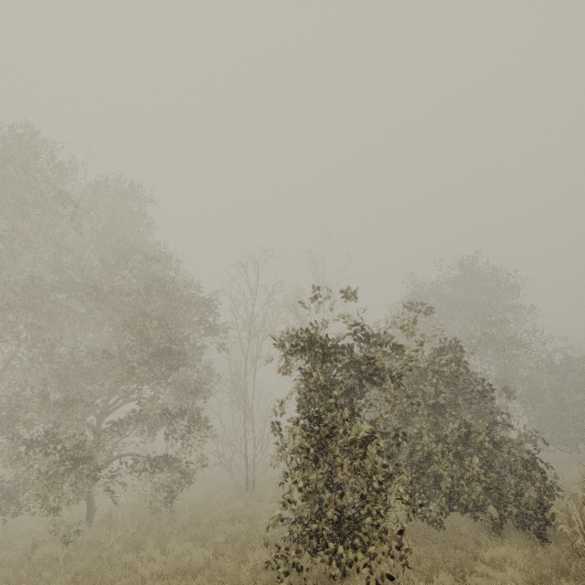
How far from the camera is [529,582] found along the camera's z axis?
16.9 ft

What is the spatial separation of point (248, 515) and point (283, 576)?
8143 millimetres

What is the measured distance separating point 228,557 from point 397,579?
4095mm

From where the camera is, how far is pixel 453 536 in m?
7.61

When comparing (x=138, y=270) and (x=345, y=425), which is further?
(x=138, y=270)

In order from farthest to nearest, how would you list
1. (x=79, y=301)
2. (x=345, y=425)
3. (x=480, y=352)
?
(x=480, y=352) > (x=79, y=301) > (x=345, y=425)

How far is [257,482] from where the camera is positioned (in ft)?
61.7

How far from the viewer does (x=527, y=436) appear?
25.9ft

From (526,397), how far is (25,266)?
27.6 m

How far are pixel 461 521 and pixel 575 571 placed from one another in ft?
9.96

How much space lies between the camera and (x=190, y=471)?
1138 centimetres

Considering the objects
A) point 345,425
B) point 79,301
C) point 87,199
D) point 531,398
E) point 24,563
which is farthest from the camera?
point 531,398

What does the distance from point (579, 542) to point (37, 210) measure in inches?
628

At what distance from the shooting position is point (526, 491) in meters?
7.47

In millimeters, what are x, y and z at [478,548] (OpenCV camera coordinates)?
(4382, 6040, 6891)

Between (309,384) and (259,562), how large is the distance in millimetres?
4370

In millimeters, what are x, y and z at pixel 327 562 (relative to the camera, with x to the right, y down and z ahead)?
(594, 4556, 4934)

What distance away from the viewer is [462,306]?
72.6ft

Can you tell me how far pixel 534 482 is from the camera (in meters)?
7.34

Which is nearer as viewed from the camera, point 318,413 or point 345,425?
point 345,425

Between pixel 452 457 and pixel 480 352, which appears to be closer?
pixel 452 457

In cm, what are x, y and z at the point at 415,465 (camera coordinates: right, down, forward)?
(342, 481, 812)

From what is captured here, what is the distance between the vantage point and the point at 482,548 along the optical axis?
6727 millimetres
